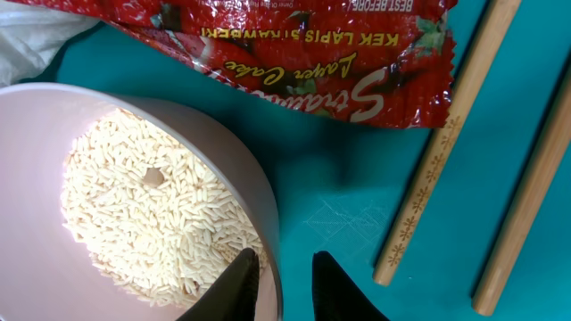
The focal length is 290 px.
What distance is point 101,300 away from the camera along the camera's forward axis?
0.132m

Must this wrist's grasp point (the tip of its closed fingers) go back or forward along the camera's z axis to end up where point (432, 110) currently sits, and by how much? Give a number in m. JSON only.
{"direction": "back", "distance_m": 0.020}

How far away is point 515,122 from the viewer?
0.096 m

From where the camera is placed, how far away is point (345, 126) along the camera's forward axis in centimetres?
10.8

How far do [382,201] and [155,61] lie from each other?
106mm

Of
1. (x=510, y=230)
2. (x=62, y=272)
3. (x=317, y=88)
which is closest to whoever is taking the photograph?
(x=317, y=88)

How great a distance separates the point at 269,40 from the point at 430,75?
0.152 ft

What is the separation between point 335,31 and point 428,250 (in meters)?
0.093

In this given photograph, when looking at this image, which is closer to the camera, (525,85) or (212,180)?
(525,85)

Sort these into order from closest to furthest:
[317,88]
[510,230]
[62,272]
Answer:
[317,88] → [510,230] → [62,272]

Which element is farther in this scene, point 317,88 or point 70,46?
point 70,46

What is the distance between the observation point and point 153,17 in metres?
0.074

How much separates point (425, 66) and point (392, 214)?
2.43 inches

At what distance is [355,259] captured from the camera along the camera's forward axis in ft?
0.416

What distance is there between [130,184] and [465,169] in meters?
0.134

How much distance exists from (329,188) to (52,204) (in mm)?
121

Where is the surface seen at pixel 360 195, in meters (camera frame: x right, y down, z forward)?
(0.030, 0.014, 0.116)

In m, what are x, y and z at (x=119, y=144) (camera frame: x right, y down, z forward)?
(-0.070, -0.007, 0.120)

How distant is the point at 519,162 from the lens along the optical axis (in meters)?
0.100

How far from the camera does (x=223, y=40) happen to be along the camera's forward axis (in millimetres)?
84

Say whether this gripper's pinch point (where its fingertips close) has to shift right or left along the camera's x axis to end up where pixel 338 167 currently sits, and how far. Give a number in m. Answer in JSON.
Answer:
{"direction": "right", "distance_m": 0.021}

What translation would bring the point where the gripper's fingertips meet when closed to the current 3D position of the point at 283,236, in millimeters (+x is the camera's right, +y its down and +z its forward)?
(0, 0, 35)

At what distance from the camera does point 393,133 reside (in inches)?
4.14

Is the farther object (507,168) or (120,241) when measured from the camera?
(120,241)

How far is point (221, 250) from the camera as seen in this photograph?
12.5 cm

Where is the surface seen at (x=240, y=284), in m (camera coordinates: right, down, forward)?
(-0.011, 0.030, 0.069)

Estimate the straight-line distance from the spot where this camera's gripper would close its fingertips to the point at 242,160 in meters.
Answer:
0.039
